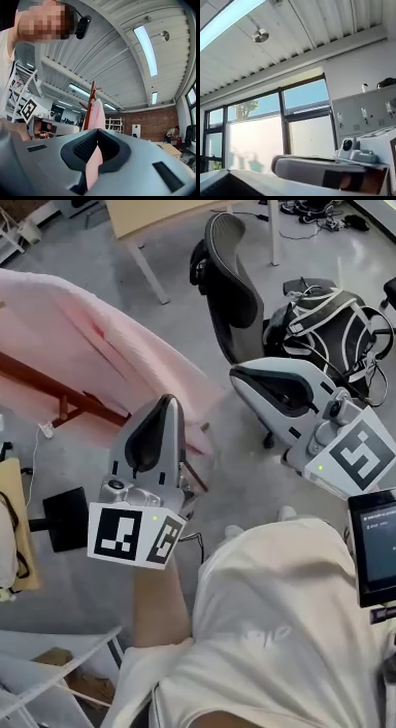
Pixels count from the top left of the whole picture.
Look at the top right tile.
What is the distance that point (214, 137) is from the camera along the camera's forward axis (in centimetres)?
320.6

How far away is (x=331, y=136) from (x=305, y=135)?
44.7 centimetres

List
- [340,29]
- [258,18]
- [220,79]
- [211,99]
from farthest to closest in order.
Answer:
[211,99], [220,79], [340,29], [258,18]

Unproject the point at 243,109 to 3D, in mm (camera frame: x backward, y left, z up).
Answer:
(-3195, 1290, -288)

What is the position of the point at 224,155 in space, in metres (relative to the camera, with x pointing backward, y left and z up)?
(-2.926, 1.712, -1.498)

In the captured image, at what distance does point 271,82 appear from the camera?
2705 millimetres

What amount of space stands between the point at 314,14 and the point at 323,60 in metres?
0.845

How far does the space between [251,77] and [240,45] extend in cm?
93.0

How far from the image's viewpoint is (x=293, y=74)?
2606mm

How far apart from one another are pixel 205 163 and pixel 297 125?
2.726m

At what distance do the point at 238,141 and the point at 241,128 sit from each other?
0.329 meters

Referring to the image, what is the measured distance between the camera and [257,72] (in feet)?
9.093

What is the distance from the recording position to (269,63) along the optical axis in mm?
2598

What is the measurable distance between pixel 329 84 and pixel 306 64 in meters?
0.526

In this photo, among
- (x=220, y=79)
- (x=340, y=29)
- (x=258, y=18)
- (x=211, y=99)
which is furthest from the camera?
(x=211, y=99)

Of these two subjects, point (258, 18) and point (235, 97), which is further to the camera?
point (235, 97)

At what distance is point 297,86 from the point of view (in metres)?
2.872

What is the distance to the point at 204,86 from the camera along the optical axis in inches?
107.31

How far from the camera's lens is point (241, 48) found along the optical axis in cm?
201.9

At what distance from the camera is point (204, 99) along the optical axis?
315.9 centimetres

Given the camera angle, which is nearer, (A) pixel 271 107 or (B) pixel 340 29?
(B) pixel 340 29

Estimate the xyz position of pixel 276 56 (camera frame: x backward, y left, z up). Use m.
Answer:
(-2.457, 0.349, 0.743)
